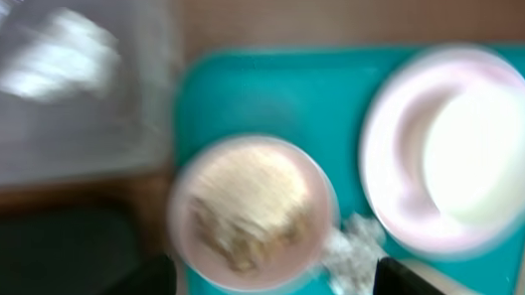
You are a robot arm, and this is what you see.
The fingertips would draw level with the bowl at (291, 262) after a forward move of 5 inches.
From the hand's current position, the bowl at (291, 262) is to the right.
Measured at the fingertips, my distance to the teal tray at (291, 94) is 8 inches.
